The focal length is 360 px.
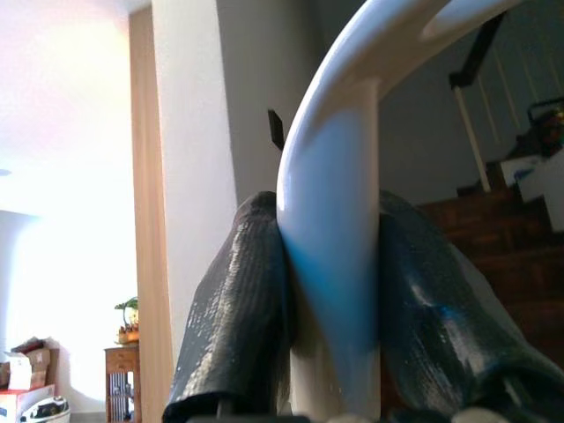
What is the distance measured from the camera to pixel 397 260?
5.9 centimetres

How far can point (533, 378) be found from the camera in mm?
70

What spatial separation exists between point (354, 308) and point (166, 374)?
1.094 meters

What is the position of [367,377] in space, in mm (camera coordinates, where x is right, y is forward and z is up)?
(17, 72, -35)

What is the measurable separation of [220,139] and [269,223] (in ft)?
1.814

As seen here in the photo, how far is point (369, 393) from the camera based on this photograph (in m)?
0.072

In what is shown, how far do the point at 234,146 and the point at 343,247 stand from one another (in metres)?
0.560

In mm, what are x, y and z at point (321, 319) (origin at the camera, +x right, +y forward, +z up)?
(8, 71, -23)

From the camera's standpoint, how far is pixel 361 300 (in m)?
0.068

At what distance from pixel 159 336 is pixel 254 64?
2.549ft

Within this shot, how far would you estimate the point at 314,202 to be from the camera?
6.6 centimetres

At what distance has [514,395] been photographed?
0.235 ft

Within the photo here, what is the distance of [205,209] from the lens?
1.943 feet

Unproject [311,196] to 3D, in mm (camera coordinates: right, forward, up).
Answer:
(6, 66, 2)

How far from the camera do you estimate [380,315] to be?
0.225 feet

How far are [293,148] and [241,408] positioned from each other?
56 mm

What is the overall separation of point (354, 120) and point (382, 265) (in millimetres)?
27

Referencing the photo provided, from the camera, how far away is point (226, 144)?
59.2cm
